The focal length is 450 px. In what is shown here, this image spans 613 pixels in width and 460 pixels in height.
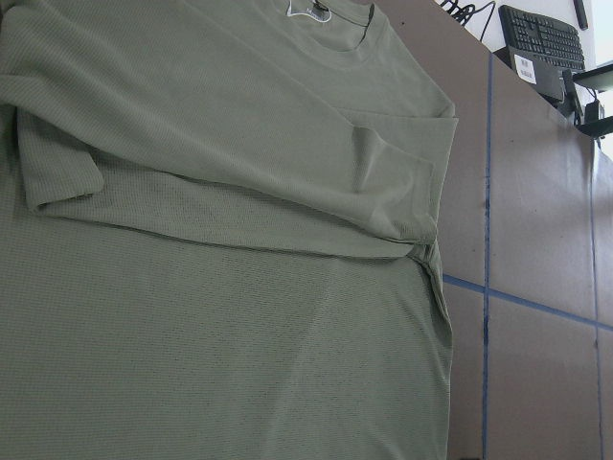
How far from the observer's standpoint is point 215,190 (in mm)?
381

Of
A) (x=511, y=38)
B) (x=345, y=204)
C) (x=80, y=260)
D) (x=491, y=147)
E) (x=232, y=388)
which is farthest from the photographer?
(x=511, y=38)

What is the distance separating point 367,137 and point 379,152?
1.03 inches

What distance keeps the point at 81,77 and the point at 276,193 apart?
0.596ft

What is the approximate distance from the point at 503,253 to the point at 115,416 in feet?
1.890

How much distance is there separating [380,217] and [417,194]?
8.6 cm

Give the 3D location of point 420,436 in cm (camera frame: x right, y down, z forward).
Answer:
(12.8, 23.1, 50.3)

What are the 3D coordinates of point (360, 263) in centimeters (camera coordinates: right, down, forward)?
(5.8, 3.3, 48.1)

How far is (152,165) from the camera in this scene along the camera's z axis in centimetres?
34.6

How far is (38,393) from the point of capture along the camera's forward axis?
282mm

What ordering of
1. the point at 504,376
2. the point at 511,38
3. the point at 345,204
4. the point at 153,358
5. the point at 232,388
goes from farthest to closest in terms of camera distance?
the point at 511,38, the point at 504,376, the point at 345,204, the point at 232,388, the point at 153,358

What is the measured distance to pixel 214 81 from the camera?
1.296 ft

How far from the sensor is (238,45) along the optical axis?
1.369ft

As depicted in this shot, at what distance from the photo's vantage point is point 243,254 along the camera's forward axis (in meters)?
0.390

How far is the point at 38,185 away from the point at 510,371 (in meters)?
0.634

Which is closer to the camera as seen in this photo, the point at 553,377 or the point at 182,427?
the point at 182,427

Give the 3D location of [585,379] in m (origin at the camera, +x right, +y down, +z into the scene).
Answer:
(0.509, 0.269, 0.810)

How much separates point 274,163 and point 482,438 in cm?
45.4

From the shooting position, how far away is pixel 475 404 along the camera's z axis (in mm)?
583

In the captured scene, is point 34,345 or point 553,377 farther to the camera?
point 553,377

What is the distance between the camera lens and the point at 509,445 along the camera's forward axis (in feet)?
2.041

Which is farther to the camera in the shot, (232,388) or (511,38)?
(511,38)

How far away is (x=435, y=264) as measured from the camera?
0.546 meters
